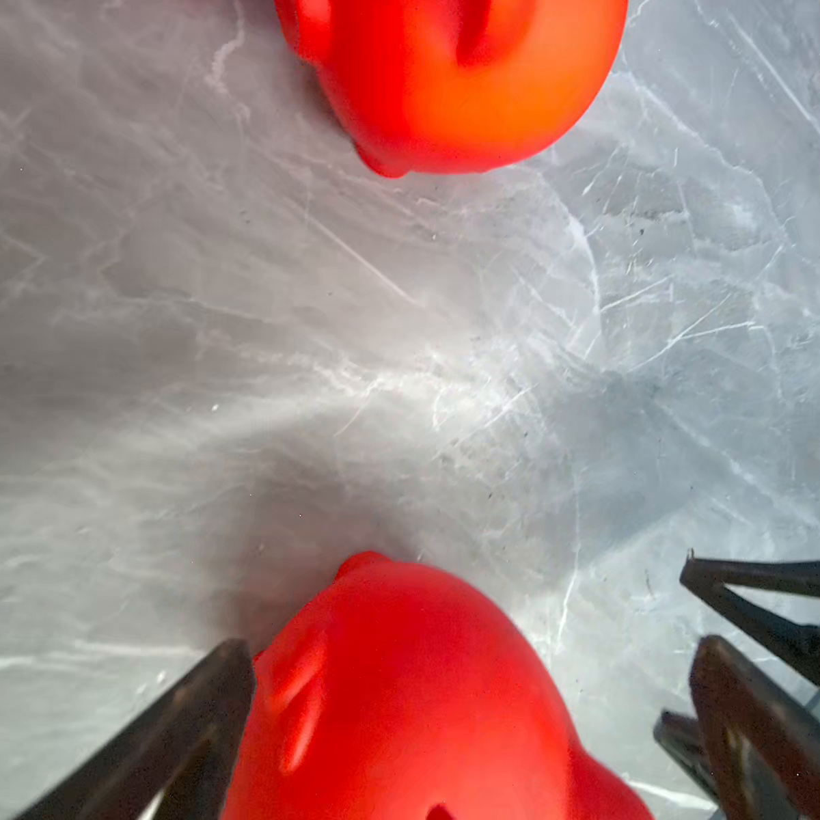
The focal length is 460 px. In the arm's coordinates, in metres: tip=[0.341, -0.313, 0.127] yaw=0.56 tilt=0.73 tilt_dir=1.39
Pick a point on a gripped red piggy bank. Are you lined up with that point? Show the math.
Gripped red piggy bank: pixel (411, 715)
Going straight down, the gripper lands at: (406, 603)
Error right in the image ≈ -0.007 m
Error up in the image ≈ -0.018 m
Image right, in the arm's axes = (cos(yaw), sin(yaw)) = (cos(0.56), sin(0.56)) = (0.847, 0.531)
Image up, in the arm's axes = (-sin(yaw), cos(yaw)) = (-0.531, 0.847)
Move = error right * image right + error up * image up = -0.007 * (0.847, 0.531) + (-0.018) * (-0.531, 0.847) = (0.004, -0.019) m
Goal = tip + move = (0.341, -0.313) + (0.004, -0.019) = (0.345, -0.332) m
Distance to move = sqrt(0.004^2 + (-0.019)^2) = 0.019 m
Lined up (within 0.02 m)? 0.019 < 0.02, so yes
